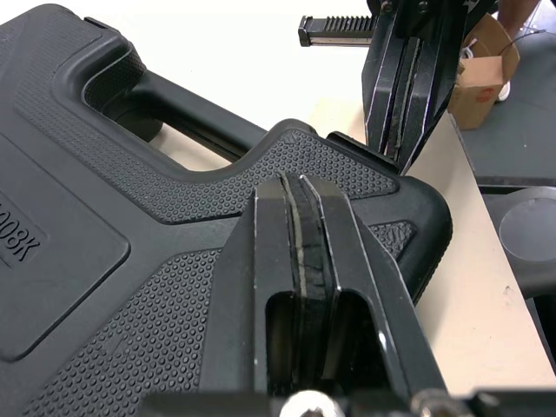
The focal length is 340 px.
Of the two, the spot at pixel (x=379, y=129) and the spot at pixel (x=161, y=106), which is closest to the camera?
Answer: the spot at pixel (x=379, y=129)
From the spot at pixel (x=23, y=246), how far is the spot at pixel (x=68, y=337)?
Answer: ~4.0 cm
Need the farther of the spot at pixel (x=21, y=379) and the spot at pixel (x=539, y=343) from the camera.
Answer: the spot at pixel (x=539, y=343)
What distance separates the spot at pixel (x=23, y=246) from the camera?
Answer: ~11.5 cm
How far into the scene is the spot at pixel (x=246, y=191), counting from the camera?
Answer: ~12.0 cm
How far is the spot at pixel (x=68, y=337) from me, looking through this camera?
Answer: ~9.8 cm
